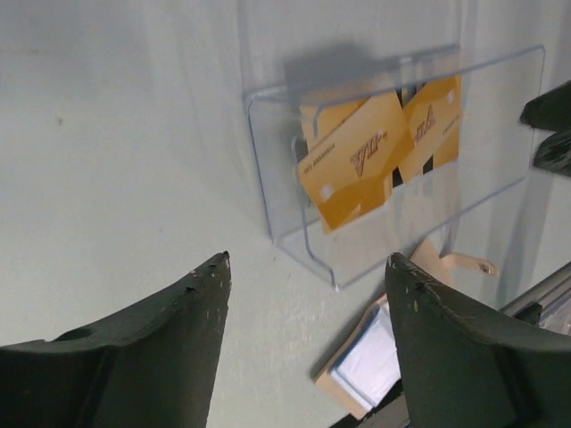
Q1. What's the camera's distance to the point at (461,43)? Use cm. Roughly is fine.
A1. Depth: 29cm.

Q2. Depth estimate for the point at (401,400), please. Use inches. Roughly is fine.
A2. Looks like 16in.

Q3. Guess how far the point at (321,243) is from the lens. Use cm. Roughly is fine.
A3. I'd say 27cm.

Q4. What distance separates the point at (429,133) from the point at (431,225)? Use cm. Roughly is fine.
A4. approx 9cm

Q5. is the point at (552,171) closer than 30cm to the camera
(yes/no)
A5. yes

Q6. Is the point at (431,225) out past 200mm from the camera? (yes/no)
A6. yes

